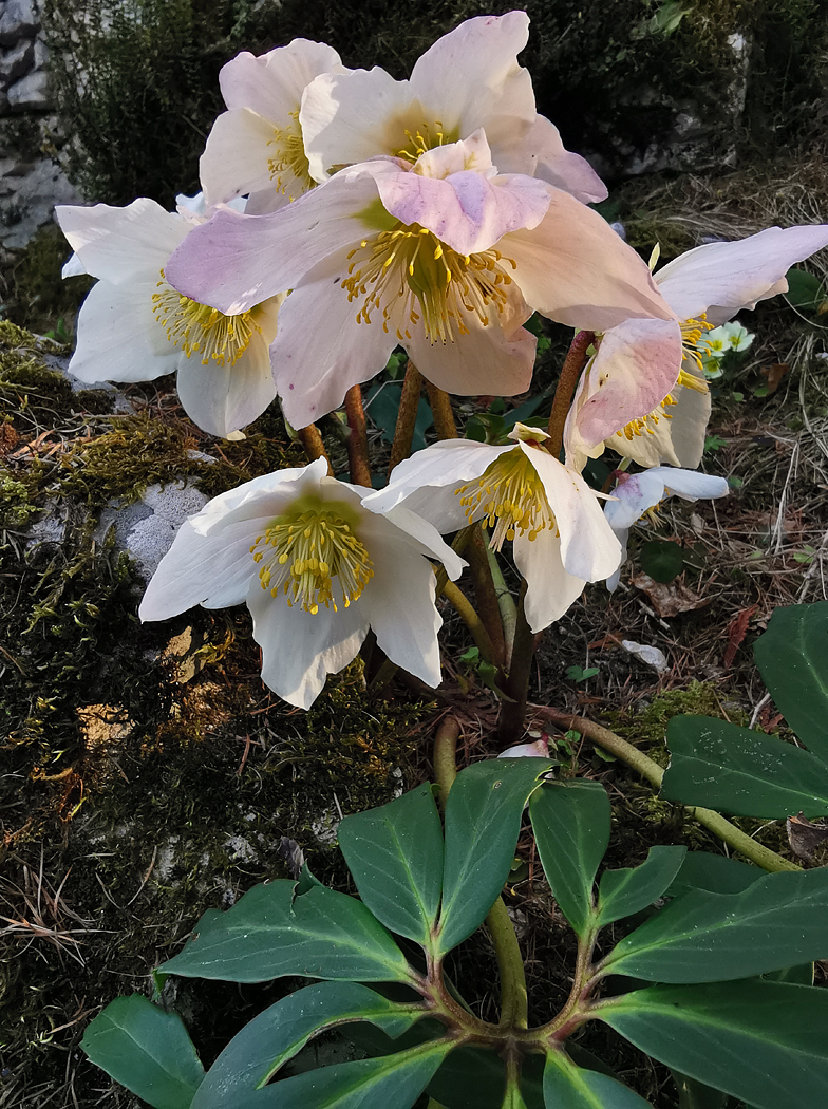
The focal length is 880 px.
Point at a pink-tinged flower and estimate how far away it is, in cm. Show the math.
Location: (417, 274)
Endpoints: (177, 287), (643, 265)
Span in pixels = sqrt((643 - 177)^2 + (287 - 265)^2) = 467 px
Actual span: about 7.9 cm
Depth = focal length * actual span / span in pixels = 880 * 7.9 / 467 = 14.9 cm
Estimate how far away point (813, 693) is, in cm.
16.7
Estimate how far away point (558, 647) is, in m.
0.260
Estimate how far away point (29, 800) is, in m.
0.198
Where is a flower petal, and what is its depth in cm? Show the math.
Location: (270, 245)
Endpoints: (175, 287), (388, 163)
Span in pixels = sqrt((388 - 175)^2 + (287 - 163)^2) = 246 px
Actual span: about 3.9 cm
Depth = focal length * actual span / span in pixels = 880 * 3.9 / 246 = 14.0 cm
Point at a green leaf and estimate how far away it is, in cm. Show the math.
Location: (292, 939)
Endpoints: (163, 963), (392, 939)
Span in pixels = sqrt((392 - 163)^2 + (963 - 939)^2) = 230 px
Actual span: about 3.8 cm
Depth = focal length * actual span / span in pixels = 880 * 3.8 / 230 = 14.5 cm
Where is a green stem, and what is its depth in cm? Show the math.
Location: (656, 781)
Endpoints: (532, 706), (798, 869)
Span in pixels = sqrt((798 - 532)^2 + (869 - 706)^2) = 312 px
Actual span: about 7.2 cm
Depth = focal length * actual span / span in pixels = 880 * 7.2 / 312 = 20.3 cm
